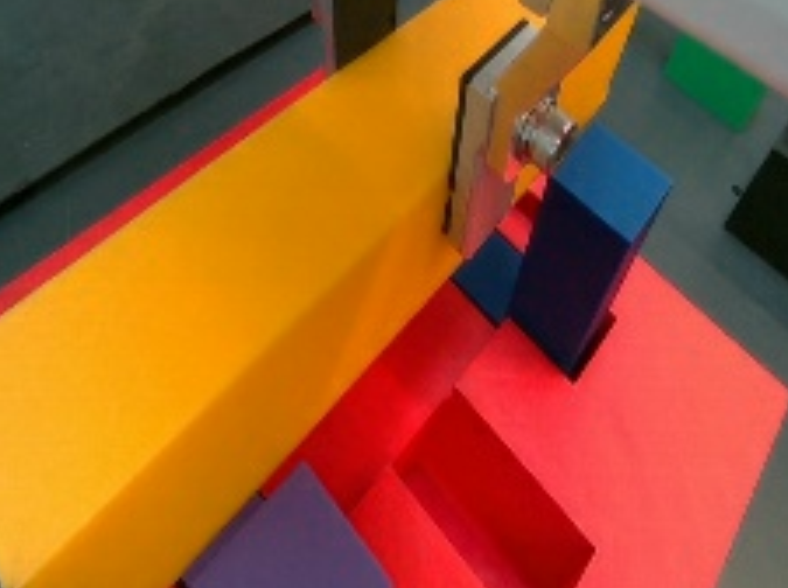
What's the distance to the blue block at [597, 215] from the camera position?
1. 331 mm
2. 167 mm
2.

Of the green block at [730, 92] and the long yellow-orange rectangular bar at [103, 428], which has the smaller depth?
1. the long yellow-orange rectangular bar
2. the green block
1.

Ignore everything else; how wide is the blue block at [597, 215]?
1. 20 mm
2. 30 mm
2.

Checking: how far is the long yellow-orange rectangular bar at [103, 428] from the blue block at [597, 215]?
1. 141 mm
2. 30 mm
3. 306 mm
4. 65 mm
1.

